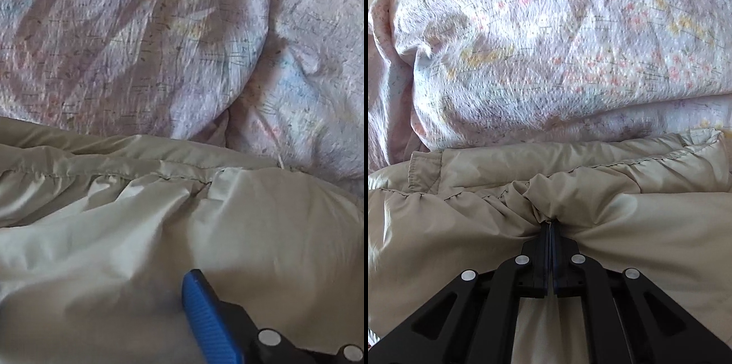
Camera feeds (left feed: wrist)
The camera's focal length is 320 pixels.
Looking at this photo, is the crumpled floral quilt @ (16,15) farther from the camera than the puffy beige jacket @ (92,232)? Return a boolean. True
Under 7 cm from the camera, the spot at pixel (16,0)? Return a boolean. False
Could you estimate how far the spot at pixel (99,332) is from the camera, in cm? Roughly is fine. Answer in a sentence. Looking through the camera, the spot at pixel (99,332) is about 10 cm away.
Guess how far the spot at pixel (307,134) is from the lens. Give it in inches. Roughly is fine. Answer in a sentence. The camera sees the spot at pixel (307,134) at a depth of 11 in.
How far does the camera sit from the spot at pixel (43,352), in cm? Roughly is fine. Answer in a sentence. The depth of the spot at pixel (43,352) is 9 cm.
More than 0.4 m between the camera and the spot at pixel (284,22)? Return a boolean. False
